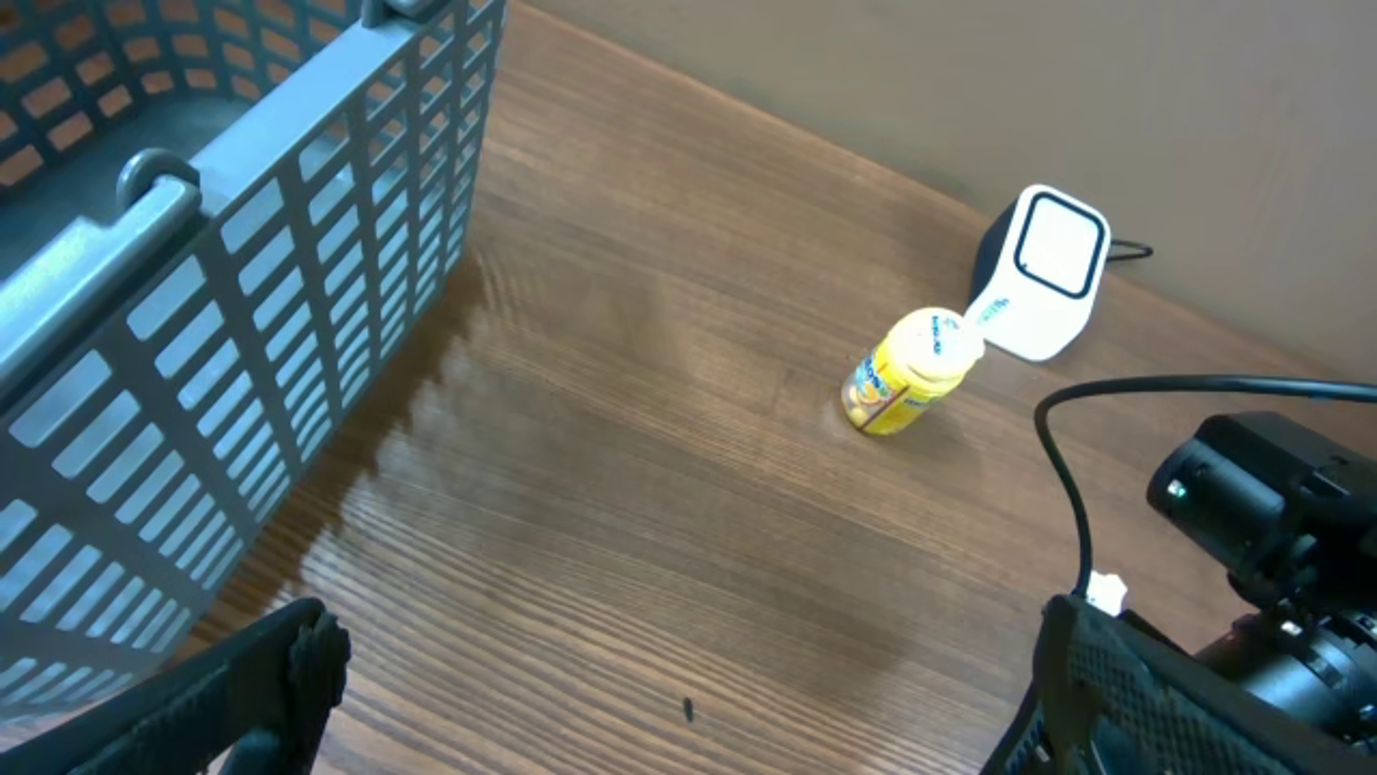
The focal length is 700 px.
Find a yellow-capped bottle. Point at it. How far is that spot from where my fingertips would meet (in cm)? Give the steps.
Where the fingertips would meet: pixel (682, 636), depth: about 9.5 cm
Yellow-capped bottle: pixel (930, 351), depth: about 45.3 cm
Ahead = object depth - fingertip depth = 45.3 - 9.5 = 35.8 cm
Right of the fingertips: about 15.8 cm
Down from the fingertips: about -5.8 cm
Total distance = sqrt(ahead^2 + right^2 + down^2) = sqrt(35.8^2 + 15.8^2 + (-5.8)^2) = 39.6 cm
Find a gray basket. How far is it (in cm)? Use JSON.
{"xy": [222, 276], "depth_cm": 21.6}
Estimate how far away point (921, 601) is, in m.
0.474
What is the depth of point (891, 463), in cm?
52.3
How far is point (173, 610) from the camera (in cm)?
30.6
